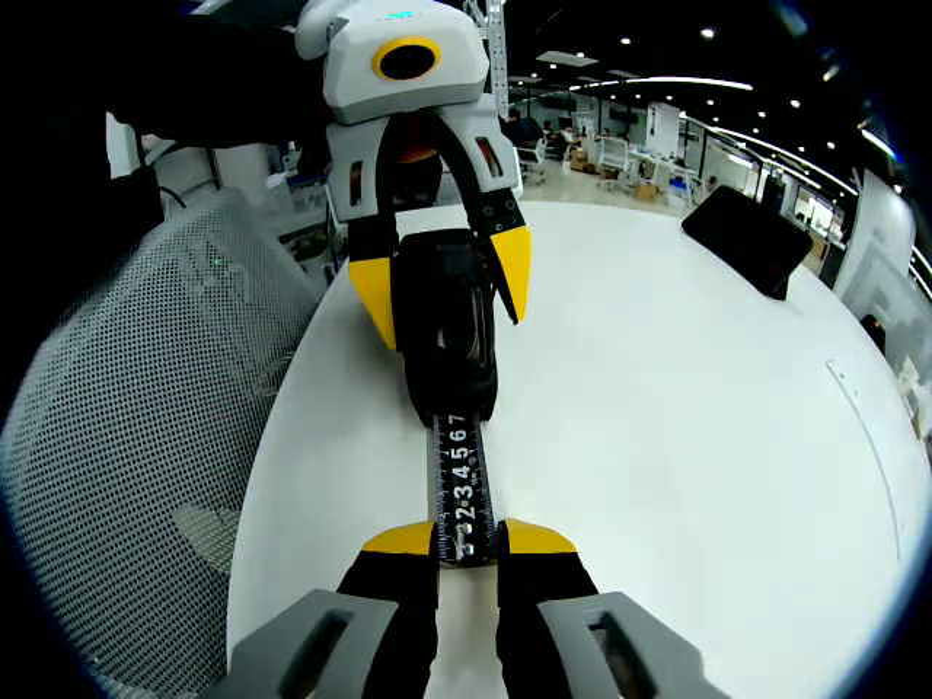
the tape measure camera depth: 12.4 centimeters.
the tape measure physical width: 2.3 centimeters.
